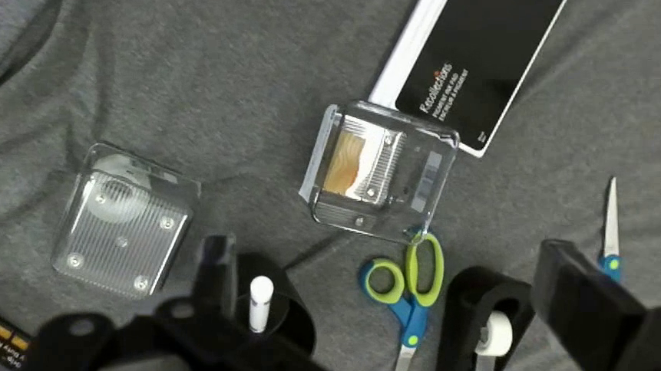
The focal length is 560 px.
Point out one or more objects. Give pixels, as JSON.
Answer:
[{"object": "clear square plastic bowl", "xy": [318, 152]}]

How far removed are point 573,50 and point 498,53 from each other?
88mm

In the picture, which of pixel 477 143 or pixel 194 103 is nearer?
pixel 194 103

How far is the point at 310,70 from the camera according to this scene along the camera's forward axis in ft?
1.63

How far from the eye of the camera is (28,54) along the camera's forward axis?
420mm

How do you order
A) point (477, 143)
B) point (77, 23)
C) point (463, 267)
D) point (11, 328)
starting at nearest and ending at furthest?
point (77, 23) < point (11, 328) < point (477, 143) < point (463, 267)

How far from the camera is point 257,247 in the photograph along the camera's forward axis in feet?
1.71

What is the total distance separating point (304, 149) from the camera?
51.1 cm

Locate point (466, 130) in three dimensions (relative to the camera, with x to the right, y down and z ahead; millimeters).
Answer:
(125, -51, 537)

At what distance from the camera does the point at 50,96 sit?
1.429 feet

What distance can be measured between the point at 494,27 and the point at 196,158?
29.1 cm

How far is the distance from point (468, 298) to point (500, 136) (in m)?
0.16

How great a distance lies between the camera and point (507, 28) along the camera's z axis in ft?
1.73

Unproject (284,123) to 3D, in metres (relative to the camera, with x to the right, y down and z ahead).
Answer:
(-0.041, -0.056, 0.500)

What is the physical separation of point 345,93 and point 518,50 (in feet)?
0.55

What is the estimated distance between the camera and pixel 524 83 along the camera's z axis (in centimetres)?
55.5

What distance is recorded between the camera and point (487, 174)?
1.872 ft

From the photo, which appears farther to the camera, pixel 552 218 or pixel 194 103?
pixel 552 218
